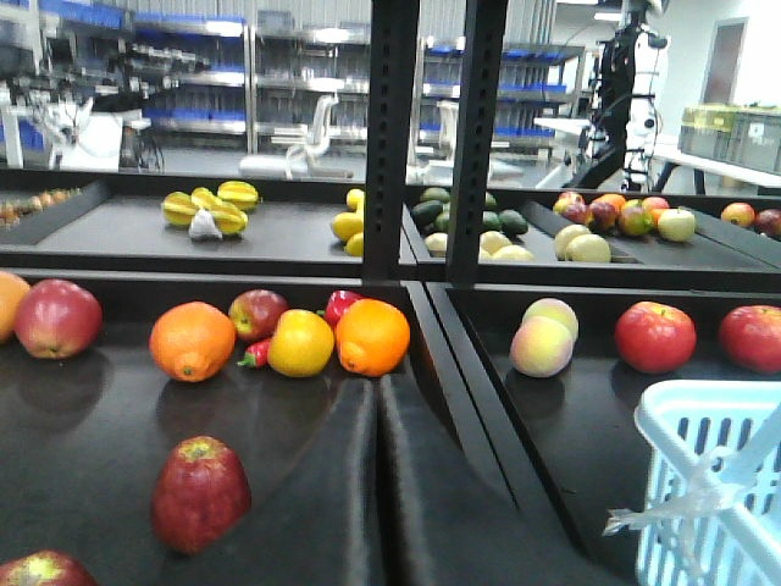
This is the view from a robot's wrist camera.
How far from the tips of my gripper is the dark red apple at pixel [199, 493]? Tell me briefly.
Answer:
36.4 cm away.
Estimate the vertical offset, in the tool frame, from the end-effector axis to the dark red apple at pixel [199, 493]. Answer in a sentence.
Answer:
It's 23.9 cm down in the gripper's frame.
